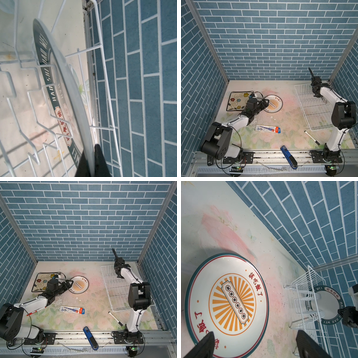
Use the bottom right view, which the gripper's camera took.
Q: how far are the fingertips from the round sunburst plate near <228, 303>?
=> Roughly 13.3 cm.
